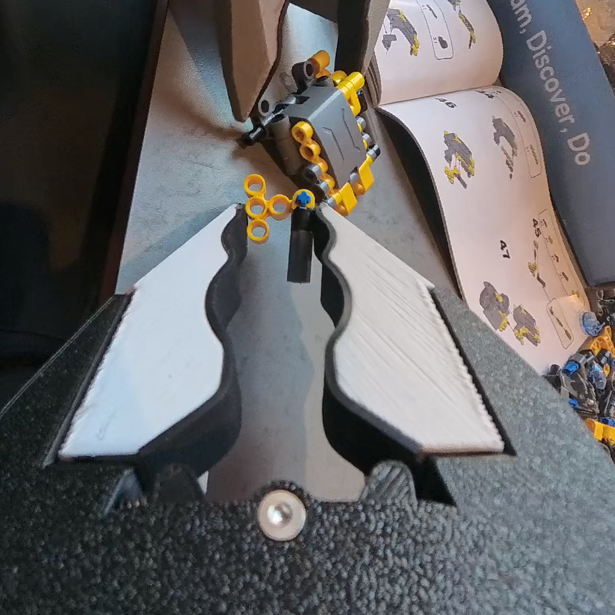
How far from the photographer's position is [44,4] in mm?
181

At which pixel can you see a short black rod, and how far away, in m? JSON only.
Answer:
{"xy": [299, 251], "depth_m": 0.135}

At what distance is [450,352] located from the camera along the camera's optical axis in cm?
8.3

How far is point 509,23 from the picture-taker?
267mm

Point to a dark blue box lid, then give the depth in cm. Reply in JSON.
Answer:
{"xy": [553, 57], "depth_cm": 25.8}

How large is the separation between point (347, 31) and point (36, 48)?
6.01 inches

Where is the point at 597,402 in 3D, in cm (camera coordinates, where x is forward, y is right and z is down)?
(28.0, 17.9, 5.5)

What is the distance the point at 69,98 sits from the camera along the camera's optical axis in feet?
0.620

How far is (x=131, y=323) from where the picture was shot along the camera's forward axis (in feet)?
0.279

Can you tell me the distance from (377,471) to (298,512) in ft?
0.046

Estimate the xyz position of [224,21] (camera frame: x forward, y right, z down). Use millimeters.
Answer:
(123, -28, -95)

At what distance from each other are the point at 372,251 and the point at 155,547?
80 mm

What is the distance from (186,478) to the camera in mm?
62

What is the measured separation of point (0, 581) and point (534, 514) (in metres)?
0.068

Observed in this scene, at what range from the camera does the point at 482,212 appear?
23.1 centimetres

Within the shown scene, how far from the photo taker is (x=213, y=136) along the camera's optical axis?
151 mm
